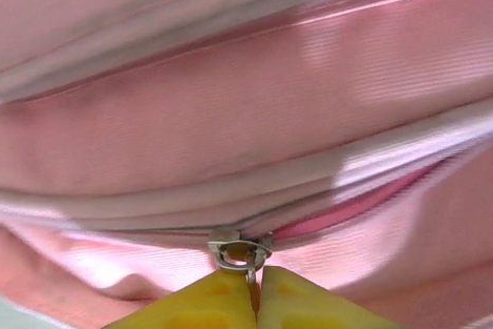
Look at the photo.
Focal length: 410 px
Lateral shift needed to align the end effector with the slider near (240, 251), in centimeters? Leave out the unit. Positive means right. -0.4
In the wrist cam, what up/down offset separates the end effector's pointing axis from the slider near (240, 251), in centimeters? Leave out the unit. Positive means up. 0.7
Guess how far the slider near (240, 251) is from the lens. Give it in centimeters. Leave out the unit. 9.6
